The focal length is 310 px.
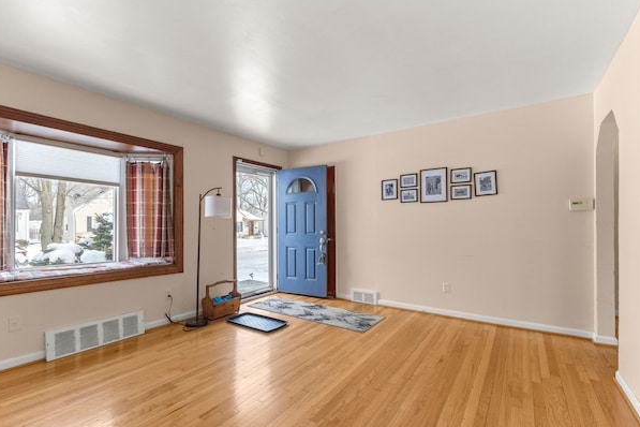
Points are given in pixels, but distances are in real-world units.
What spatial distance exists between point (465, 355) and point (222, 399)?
6.93ft

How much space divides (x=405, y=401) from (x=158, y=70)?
319 centimetres

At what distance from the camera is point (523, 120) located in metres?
3.56

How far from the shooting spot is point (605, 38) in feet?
7.40

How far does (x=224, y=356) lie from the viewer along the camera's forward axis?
2719mm

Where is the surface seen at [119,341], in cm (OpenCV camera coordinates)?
(-204, 130, 306)

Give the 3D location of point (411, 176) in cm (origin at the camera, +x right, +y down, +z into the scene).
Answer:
(125, -51, 429)

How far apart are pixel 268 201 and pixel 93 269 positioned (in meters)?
2.91

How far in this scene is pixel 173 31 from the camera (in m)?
2.06

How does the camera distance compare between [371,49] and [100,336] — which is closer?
[371,49]

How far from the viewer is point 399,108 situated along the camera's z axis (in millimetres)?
3588

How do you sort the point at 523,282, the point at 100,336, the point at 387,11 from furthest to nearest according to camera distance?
the point at 523,282 > the point at 100,336 > the point at 387,11

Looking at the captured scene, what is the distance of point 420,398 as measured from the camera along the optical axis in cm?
212

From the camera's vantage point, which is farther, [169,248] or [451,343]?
[169,248]

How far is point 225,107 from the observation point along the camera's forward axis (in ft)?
11.3

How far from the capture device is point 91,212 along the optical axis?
341 centimetres

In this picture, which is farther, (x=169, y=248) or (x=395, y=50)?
(x=169, y=248)

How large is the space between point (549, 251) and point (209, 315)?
3.92 meters

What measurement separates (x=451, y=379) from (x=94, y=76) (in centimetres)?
390

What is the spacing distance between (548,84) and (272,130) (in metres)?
3.11

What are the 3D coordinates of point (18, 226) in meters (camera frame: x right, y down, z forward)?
(-2.86, 0.13, 2.85)

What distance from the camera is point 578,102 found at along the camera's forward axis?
10.8 feet

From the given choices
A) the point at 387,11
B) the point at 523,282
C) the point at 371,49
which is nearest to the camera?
the point at 387,11
